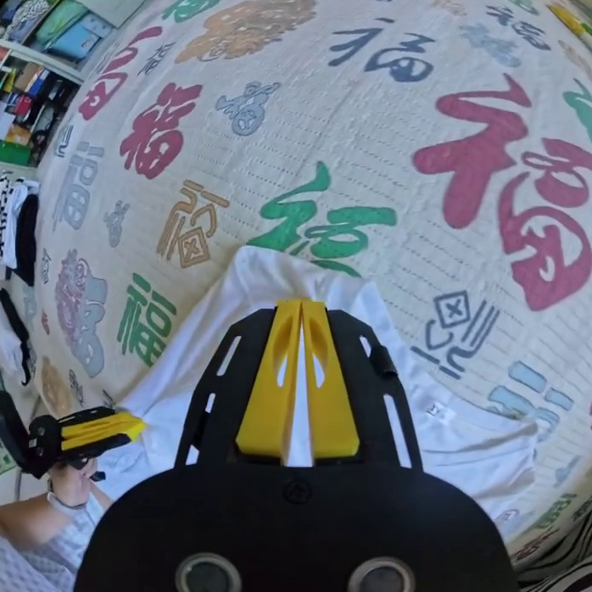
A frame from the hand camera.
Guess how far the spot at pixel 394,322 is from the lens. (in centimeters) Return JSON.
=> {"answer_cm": 16.0}
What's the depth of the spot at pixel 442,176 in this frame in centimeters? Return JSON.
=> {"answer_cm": 14.2}
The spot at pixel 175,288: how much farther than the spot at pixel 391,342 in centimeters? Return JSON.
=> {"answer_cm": 4.6}
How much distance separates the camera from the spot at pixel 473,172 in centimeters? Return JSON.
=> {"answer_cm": 13.5}
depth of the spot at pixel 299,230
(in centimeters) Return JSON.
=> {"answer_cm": 17.3}
